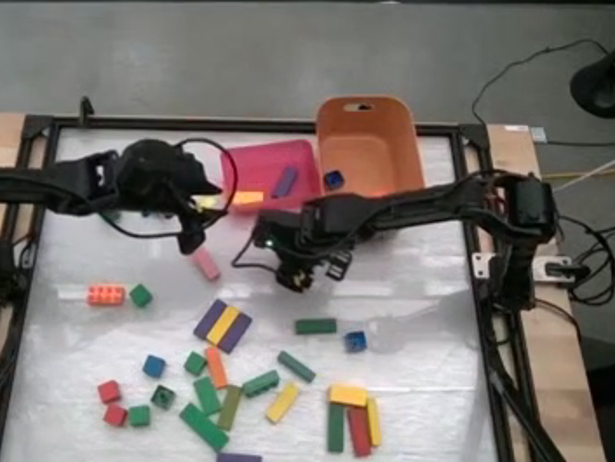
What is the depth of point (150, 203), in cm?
83.3
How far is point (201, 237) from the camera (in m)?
0.835
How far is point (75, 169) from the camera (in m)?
0.773
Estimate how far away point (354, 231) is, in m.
0.773
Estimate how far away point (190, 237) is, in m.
0.833
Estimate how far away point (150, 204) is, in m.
0.835
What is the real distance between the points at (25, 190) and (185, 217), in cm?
24.4
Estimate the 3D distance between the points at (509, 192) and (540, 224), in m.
0.059
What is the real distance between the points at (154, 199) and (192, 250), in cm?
9.7
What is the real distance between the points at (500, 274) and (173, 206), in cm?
54.6
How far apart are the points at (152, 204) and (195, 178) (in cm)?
8.1
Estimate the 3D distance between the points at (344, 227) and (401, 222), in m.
0.077
